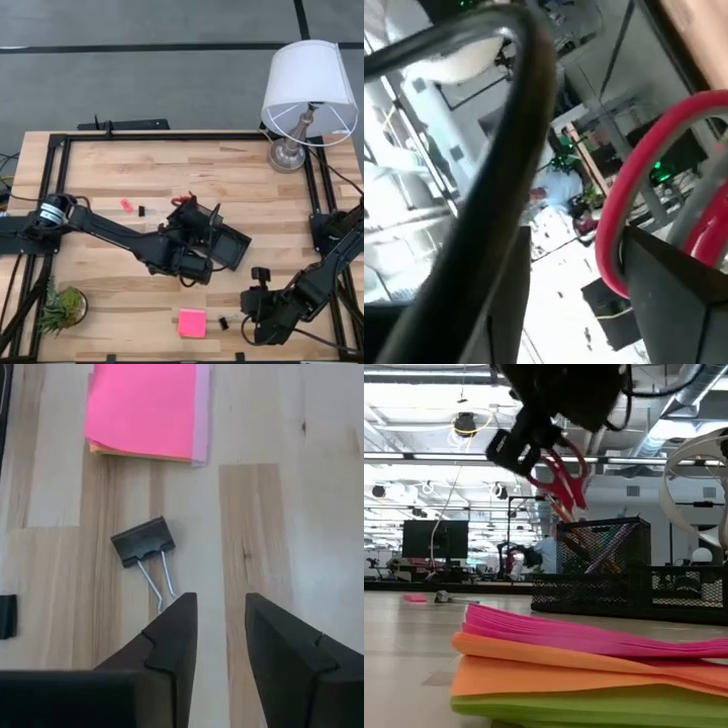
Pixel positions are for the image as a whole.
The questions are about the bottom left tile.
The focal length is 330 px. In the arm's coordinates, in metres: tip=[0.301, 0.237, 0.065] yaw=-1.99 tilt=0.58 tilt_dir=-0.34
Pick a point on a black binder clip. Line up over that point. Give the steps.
Black binder clip: pixel (142, 545)
Going straight down, the gripper lands at: (215, 612)
Gap right in the image ≈ -0.042 m
Gap up in the image ≈ 0.038 m
Image right, in the arm's axes = (cos(yaw), sin(yaw)) = (cos(-1.99), sin(-1.99)) = (-0.407, -0.913)
Image up, in the arm's axes = (-sin(yaw), cos(yaw)) = (0.913, -0.407)
Move = gap right × image right + gap up × image up = -0.042 × (-0.407, -0.913) + 0.038 × (0.913, -0.407) = (0.052, 0.023) m
New position = tip + move = (0.301, 0.237) + (0.052, 0.023) = (0.353, 0.260) m
Distance to move = √(0.052² + 0.023²) = 0.057 m
Lined up before the move (within 0.02 m)? 0.057 ≥ 0.02, so no
